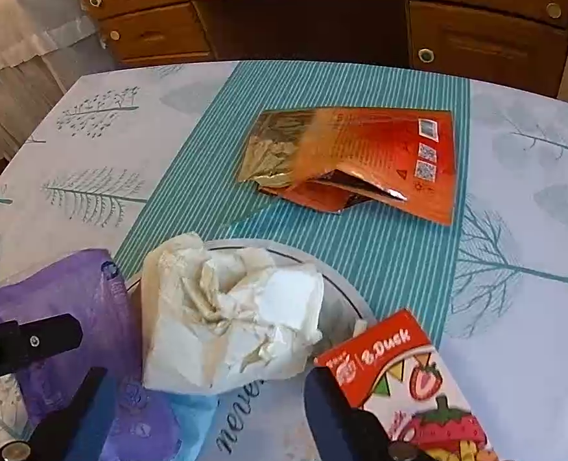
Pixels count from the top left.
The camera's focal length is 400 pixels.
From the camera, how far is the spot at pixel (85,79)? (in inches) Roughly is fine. 19 in
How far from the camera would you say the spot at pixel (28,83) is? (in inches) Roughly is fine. 45 in
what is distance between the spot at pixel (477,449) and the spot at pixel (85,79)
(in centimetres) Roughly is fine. 58 cm
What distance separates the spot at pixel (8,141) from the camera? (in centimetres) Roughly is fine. 149 cm
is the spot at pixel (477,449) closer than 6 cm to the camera no
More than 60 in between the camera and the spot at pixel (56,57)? no
